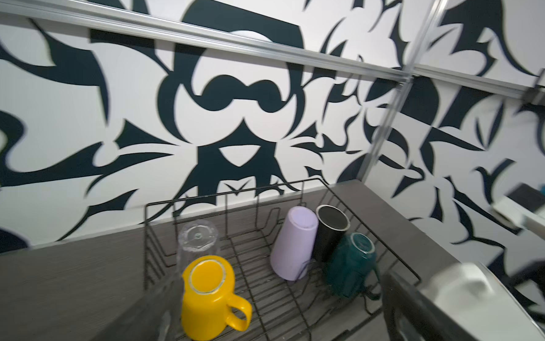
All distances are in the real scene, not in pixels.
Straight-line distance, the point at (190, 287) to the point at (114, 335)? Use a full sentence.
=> Taking depth into account, the point at (190, 287) and the point at (114, 335) are 25.8 cm apart.
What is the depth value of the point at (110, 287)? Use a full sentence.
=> The point at (110, 287) appears at a camera distance of 38.5 cm.
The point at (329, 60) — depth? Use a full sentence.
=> Looking through the camera, the point at (329, 60) is about 55.1 cm away.
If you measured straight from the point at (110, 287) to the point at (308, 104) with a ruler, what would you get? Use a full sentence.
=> A straight line from the point at (110, 287) to the point at (308, 104) would be 61.4 cm long.
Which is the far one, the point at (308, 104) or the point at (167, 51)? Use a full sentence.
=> Between the point at (308, 104) and the point at (167, 51), the one lying at greater depth is the point at (308, 104).
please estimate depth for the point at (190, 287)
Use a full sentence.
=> The distance from the camera to the point at (190, 287) comes out to 28.8 cm.
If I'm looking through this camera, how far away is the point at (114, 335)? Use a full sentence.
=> The depth of the point at (114, 335) is 6.2 cm.
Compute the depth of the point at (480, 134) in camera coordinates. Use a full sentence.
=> Along the camera's viewing axis, the point at (480, 134) is 61.2 cm out.
